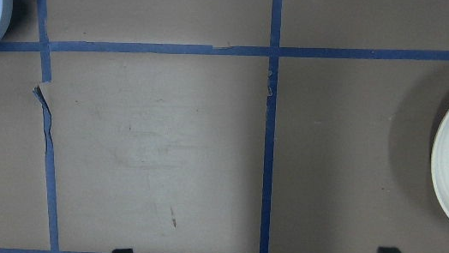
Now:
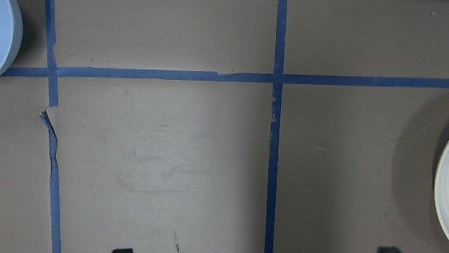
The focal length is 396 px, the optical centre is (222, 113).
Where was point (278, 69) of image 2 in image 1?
[273, 42]
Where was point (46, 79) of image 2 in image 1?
[38, 53]
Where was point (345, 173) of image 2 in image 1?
[342, 147]
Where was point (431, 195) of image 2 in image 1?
[428, 169]
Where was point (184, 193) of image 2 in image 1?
[180, 168]
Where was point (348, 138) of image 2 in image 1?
[345, 112]
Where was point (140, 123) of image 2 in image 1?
[134, 98]
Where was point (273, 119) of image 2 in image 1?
[270, 93]
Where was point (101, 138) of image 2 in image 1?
[96, 114]
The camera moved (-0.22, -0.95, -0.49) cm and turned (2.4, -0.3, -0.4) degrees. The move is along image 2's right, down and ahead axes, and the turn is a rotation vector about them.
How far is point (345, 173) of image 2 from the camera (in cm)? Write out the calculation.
Match in image 1: (342, 147)
Lens distortion: small
Corrected for the turn = (342, 147) rotated by (-2.4, 0.3, 0.4) degrees = (345, 165)
Shift in y = 165 - 173 = -8 px, too small to triangulate
Depth ≈ 43.4 cm
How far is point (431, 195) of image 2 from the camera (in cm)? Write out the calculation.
Match in image 1: (428, 169)
Lens distortion: small
Corrected for the turn = (428, 169) rotated by (-2.4, 0.3, 0.4) degrees = (432, 188)
Shift in y = 188 - 195 = -7 px, too small to triangulate
Depth ≈ 43.5 cm
